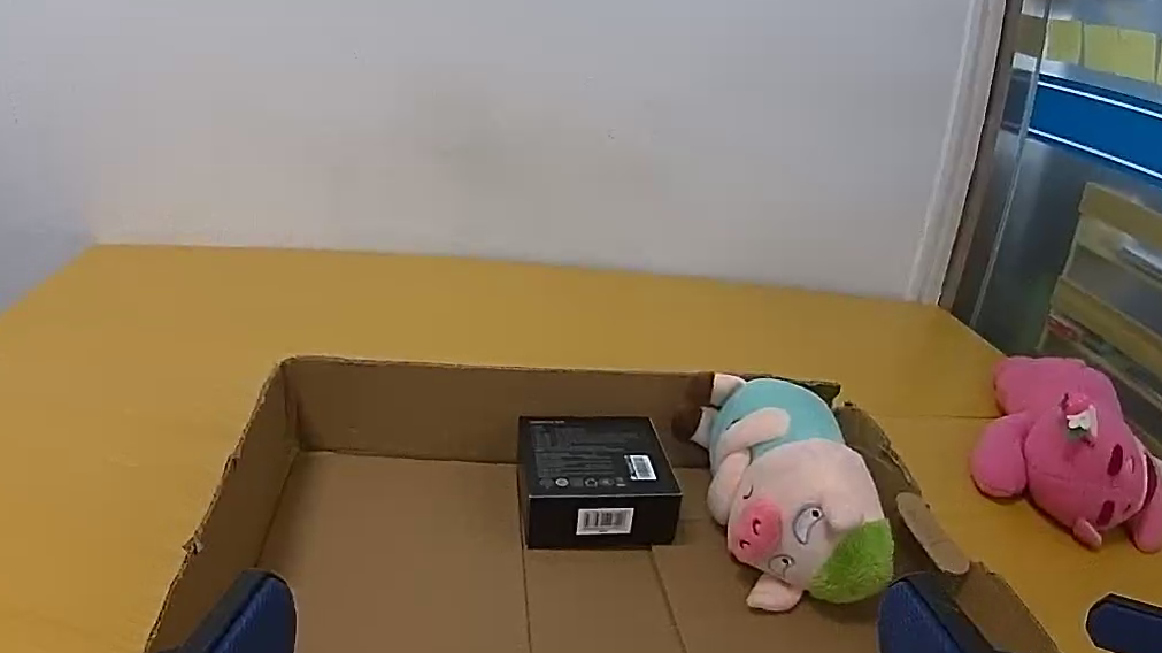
1. If the pig plush located at (787,496) stays put, which way does the pink plush located at (1069,461) go to reach it, right or left?
left
2. The pink plush located at (1069,461) stays put; if you carried the black carton located at (598,484) there, would you move it right or left across the image?
right
3. So the gripper opens to 20 centimeters. Is the black carton located at (598,484) narrow enough for it? (yes/no)
yes
